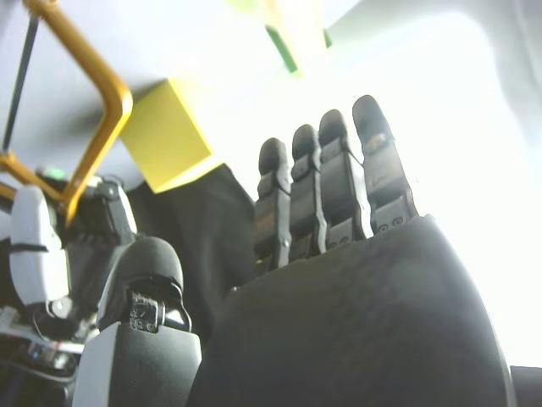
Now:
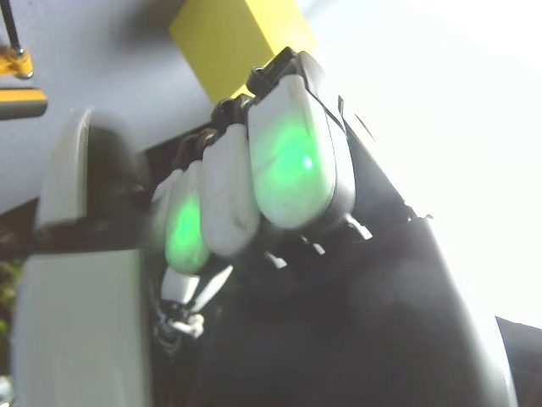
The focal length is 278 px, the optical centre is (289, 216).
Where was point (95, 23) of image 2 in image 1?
[51, 118]
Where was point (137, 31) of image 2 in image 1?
[85, 124]
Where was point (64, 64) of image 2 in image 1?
[6, 147]
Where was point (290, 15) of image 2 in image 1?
[221, 124]
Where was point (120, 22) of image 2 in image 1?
[73, 118]
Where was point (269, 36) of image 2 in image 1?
[208, 141]
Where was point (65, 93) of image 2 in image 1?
out of view
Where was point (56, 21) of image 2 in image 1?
[18, 116]
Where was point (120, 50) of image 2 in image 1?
[63, 137]
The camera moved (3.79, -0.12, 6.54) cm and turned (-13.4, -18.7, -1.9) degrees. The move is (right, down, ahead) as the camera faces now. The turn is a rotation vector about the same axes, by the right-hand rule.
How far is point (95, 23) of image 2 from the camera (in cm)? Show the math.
Same point in image 1: (51, 118)
Lens distortion: small
Corrected for the turn = (51, 118) rotated by (13.4, 18.7, 1.9) degrees = (166, 59)
Disparity in x = 166 − 95 = 71 px
Pixels from centre = 166 − 289 = -123 px
Depth = (focal length × move right − pixels from centre × move ahead) ÷ disparity = (278 × 3.79 − (-123) × 6.54) ÷ 71 = (1053.62 − (-804.42)) ÷ 71 = 1858.04 ÷ 71 = 26.2 cm
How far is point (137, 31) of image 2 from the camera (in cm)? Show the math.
Same point in image 1: (85, 124)
Lens distortion: small
Corrected for the turn = (85, 124) rotated by (13.4, 18.7, 1.9) degrees = (192, 62)
Disparity in x = 192 − 137 = 55 px
Pixels from centre = 192 − 289 = -97 px
Depth = (focal length × move right − pixels from centre × move ahead) ÷ disparity = (278 × 3.79 − (-97) × 6.54) ÷ 55 = (1053.62 − (-634.38)) ÷ 55 = 1688 ÷ 55 = 30.7 cm
